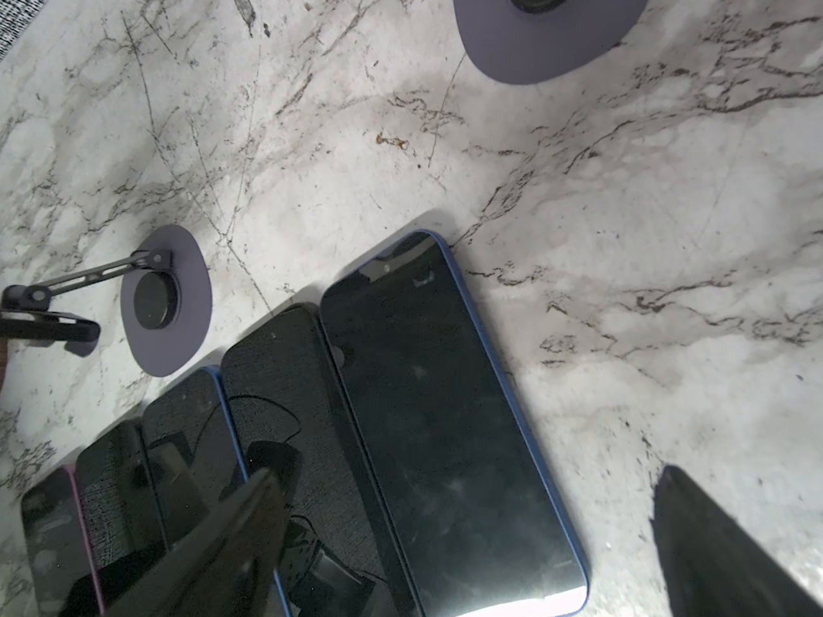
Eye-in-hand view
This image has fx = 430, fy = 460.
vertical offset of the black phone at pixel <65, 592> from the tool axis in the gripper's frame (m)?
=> down by 0.214 metres
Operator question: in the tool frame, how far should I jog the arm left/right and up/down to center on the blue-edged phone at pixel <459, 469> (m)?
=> right by 0.001 metres, down by 0.061 metres
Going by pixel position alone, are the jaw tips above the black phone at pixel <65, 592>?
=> yes
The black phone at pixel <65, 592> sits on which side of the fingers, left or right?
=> left
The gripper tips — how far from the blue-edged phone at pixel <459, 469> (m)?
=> 0.082 metres
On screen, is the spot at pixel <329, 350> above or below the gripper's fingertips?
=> above
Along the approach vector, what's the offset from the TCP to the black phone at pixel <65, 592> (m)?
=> 0.092 metres
